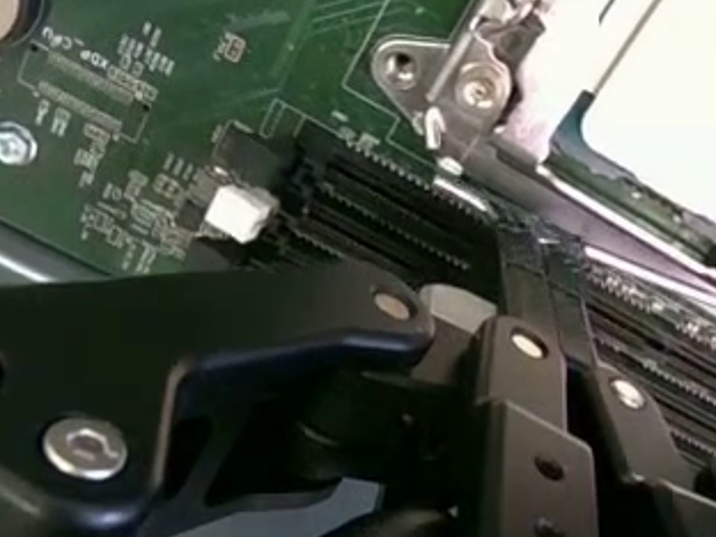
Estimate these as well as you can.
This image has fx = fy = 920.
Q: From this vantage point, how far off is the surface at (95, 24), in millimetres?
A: 156 millimetres
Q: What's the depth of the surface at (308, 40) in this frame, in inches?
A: 6.0 inches
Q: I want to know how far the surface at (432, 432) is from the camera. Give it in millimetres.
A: 109 millimetres
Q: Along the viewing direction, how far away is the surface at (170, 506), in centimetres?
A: 9.4 centimetres
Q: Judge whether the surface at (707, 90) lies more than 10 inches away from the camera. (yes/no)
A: no
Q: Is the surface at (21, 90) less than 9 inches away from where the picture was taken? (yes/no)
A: yes
